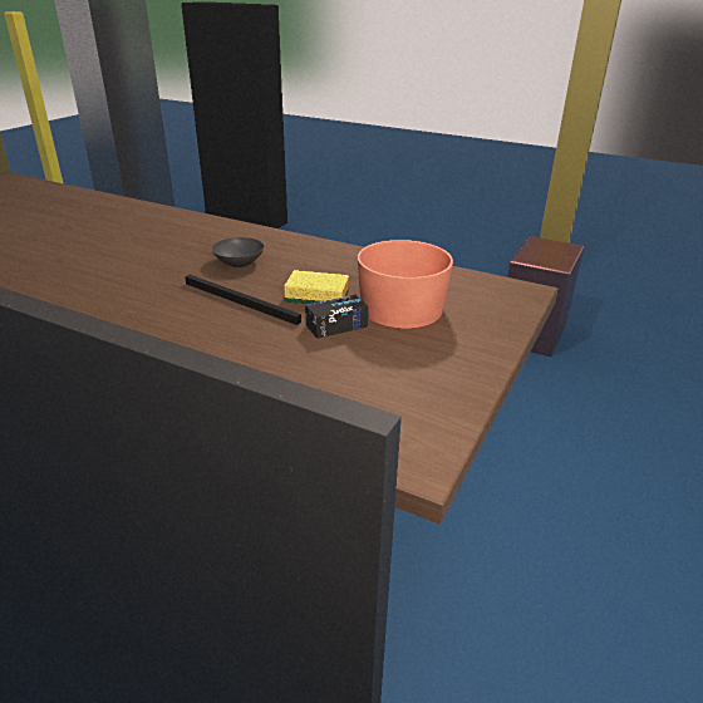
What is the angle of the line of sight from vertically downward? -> About 58°
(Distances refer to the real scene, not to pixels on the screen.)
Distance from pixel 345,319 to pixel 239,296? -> About 0.177 meters
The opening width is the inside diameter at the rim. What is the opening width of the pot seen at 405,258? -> About 0.128 meters
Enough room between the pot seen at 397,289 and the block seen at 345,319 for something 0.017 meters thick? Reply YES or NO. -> NO
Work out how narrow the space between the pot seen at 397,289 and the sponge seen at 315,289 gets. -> About 0.024 meters
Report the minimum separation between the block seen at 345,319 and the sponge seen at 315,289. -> About 0.029 meters
